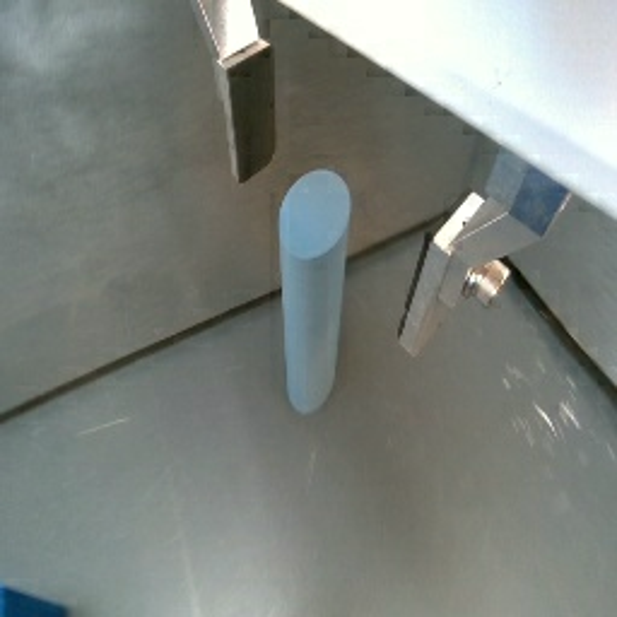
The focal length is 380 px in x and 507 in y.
Q: What's the z-distance of the spot at <521, 410> from the camera? Give it in metres. Answer in JSON.
A: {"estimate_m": 0.224}
Q: At what distance from the camera does the spot at <196, 591> appear? Give it in metres. Answer in JSON.
A: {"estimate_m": 0.181}
Q: The spot at <27, 189> or the spot at <312, 56>, which one's closer? Answer in JSON.
A: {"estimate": "spot at <27, 189>"}
Q: What's the z-distance of the spot at <126, 232> from the camera? Give it in metres. Answer in JSON.
A: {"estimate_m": 0.227}
Q: Checking: how far is the spot at <516, 394> from my camera right now? Give it in metres. Answer in JSON.
A: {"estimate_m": 0.229}
